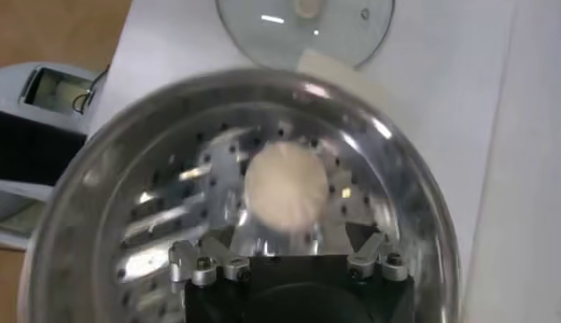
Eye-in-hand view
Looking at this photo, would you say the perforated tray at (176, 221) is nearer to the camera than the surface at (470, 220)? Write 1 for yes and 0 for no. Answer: 1
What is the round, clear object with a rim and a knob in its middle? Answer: It looks like a glass pot lid.
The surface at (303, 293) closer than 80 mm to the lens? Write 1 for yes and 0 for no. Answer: 0
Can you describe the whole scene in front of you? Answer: My gripper is over a shiny metal steamer tray with holes, and a round, pale, bun-like item is near the middle of it. A clear lid lies on the white surface beyond it. Part of a brown floor and some grey and black equipment show on the left.
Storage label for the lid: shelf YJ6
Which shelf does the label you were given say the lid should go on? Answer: The label says the lid should go on shelf YJ6.
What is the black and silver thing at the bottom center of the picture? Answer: That is my gripper, with its metal-jointed fingers.
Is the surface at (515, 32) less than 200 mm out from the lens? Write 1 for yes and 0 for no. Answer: 0
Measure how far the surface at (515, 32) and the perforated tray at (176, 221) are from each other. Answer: About 615 mm.
